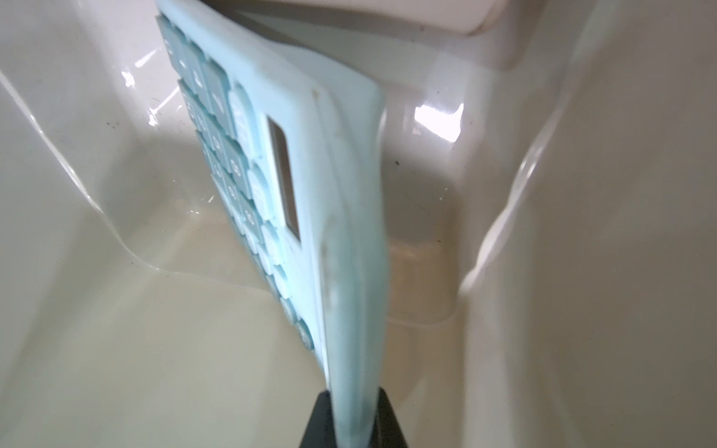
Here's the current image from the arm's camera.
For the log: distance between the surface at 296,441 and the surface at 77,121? It comes to 16.1 cm.
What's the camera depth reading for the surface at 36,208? The depth is 12.6 cm.
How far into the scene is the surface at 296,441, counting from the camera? 12.9 cm or so.
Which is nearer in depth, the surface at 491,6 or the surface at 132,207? The surface at 491,6 is closer to the camera.
